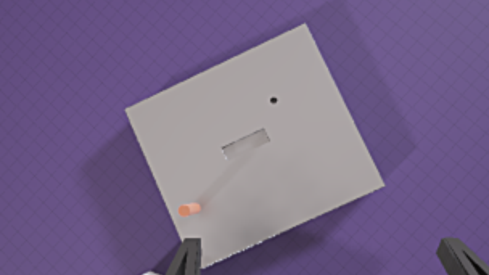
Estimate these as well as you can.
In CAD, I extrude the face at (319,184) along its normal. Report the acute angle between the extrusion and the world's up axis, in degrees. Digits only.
0
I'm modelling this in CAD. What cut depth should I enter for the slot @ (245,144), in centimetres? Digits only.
0.6
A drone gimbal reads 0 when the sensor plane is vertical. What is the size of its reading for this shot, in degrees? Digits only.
81
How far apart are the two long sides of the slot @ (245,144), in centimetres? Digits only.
1.0
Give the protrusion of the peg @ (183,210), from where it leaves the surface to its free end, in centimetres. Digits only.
3.6
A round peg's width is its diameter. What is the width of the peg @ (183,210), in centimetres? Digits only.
0.7
